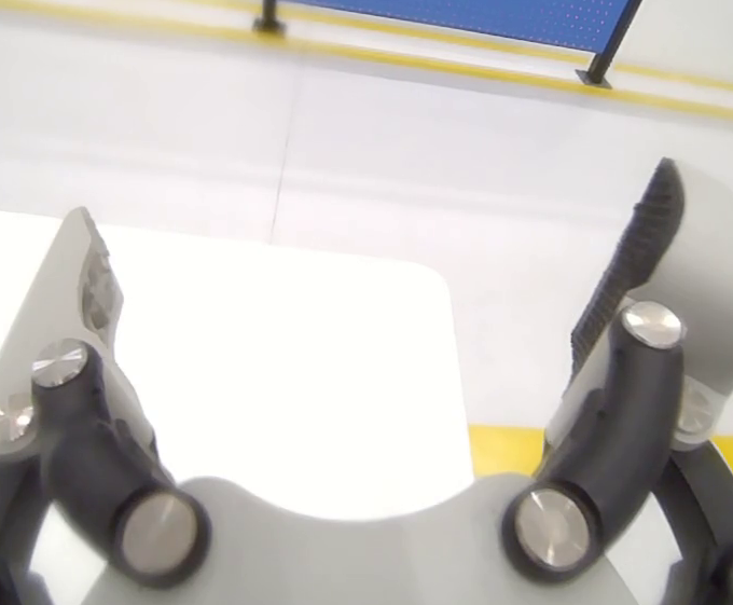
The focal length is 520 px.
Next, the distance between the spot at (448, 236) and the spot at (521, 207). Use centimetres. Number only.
27.7
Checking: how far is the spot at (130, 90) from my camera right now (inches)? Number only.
61.5
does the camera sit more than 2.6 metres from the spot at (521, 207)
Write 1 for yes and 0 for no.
0
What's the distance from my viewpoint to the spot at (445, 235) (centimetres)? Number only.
140.6
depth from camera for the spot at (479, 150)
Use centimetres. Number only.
164.1
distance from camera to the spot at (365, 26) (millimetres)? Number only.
1932
